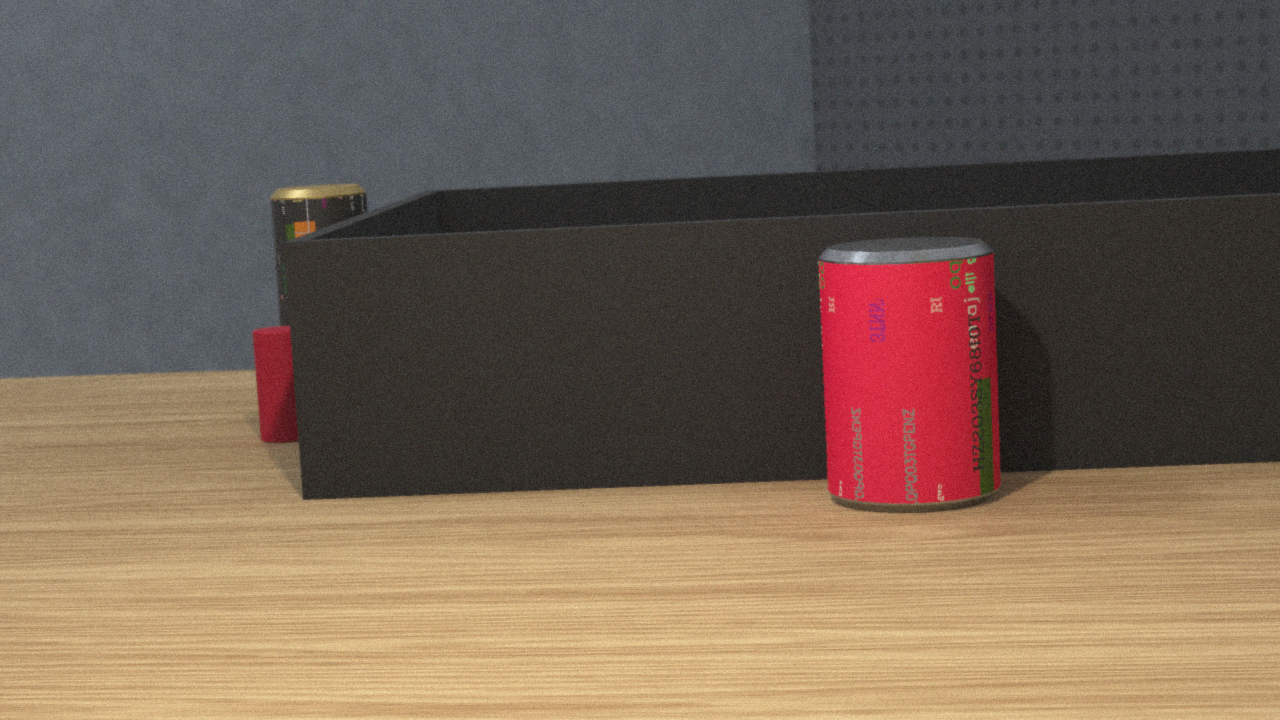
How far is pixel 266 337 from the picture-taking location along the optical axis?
3.829 ft

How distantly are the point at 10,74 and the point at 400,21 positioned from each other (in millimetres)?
922

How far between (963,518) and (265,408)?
0.44 meters

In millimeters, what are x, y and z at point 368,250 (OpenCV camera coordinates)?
(-124, -50, 992)

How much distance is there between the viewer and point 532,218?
1.38 m

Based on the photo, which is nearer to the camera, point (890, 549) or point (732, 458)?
point (890, 549)

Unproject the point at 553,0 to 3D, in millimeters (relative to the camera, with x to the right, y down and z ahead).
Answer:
(-200, -830, 5023)

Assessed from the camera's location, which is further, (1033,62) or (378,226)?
(1033,62)

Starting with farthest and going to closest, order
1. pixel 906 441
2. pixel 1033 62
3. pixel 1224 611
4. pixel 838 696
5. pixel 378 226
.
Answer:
1. pixel 1033 62
2. pixel 378 226
3. pixel 906 441
4. pixel 1224 611
5. pixel 838 696

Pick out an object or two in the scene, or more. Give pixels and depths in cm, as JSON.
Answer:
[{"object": "can", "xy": [910, 373], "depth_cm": 89.8}]

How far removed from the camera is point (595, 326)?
0.99m

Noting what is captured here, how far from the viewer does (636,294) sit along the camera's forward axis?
98.7cm

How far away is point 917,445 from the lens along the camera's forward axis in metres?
0.90

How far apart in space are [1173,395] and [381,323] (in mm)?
360

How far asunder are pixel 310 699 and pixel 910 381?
32.1cm

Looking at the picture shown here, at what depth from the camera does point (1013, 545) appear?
84.1 cm

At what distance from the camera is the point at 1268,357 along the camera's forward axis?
97.2 centimetres

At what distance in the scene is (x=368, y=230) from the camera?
3.752ft
